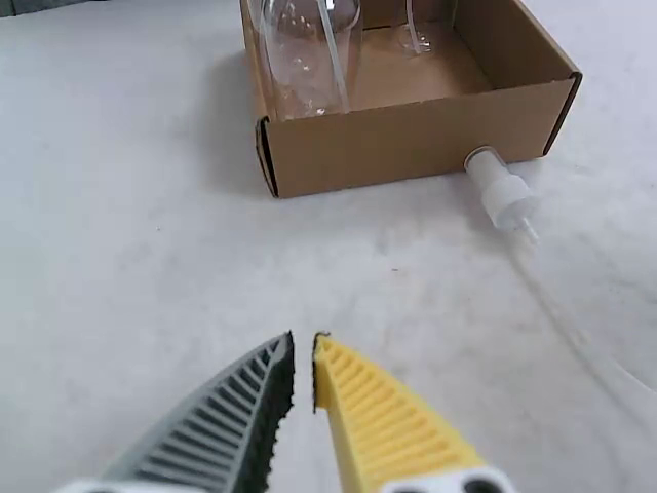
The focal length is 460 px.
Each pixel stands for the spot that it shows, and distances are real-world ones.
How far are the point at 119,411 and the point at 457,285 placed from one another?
0.15 m

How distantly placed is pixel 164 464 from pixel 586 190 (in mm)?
237

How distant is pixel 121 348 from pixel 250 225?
8.5 centimetres

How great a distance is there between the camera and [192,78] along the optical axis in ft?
1.06

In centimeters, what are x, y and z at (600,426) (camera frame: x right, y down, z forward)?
(10.3, 6.8, 17.7)

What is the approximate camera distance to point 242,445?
0.09 m

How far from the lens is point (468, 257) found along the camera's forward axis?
224 mm

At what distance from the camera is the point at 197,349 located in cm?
20.5

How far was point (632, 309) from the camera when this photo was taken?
0.20 meters

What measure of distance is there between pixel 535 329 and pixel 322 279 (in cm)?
9.6

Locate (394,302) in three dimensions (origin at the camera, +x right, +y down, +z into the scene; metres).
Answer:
(0.030, 0.025, 0.212)

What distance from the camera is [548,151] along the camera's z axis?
262 mm

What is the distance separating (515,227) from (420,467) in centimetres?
17.1

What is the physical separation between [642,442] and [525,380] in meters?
0.04

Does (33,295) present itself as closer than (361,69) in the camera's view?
Yes

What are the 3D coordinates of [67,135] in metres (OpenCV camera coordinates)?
(-0.167, -0.072, 0.296)

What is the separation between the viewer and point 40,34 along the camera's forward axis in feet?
1.21

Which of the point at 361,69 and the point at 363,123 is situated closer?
the point at 363,123

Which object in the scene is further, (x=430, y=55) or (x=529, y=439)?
(x=430, y=55)

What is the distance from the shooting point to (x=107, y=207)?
259mm

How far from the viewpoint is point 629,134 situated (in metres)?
0.26
